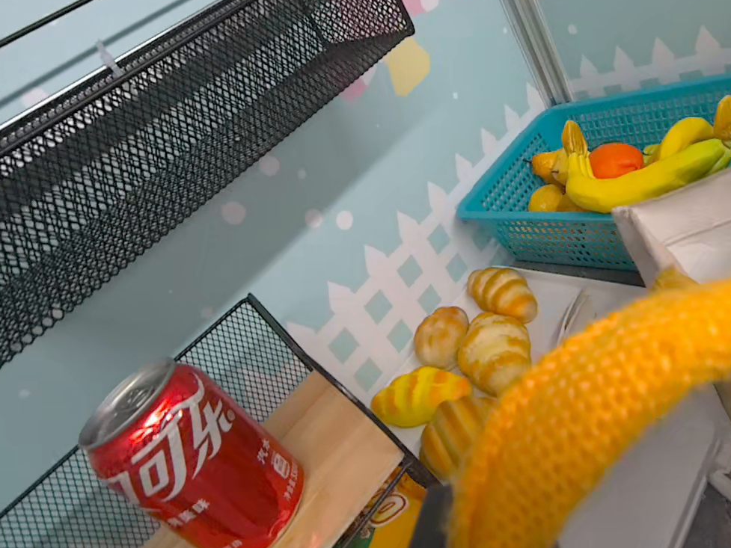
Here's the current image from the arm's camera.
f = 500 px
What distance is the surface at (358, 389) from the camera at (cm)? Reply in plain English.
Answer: It's 63.6 centimeters away.
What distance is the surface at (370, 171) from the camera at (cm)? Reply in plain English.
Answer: It's 61.4 centimeters away.
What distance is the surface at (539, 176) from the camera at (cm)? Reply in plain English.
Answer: It's 68.9 centimeters away.
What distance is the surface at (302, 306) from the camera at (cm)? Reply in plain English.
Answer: It's 59.3 centimeters away.
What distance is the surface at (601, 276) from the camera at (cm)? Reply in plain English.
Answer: It's 55.0 centimeters away.
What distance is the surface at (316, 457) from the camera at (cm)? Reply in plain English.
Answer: It's 37.1 centimeters away.
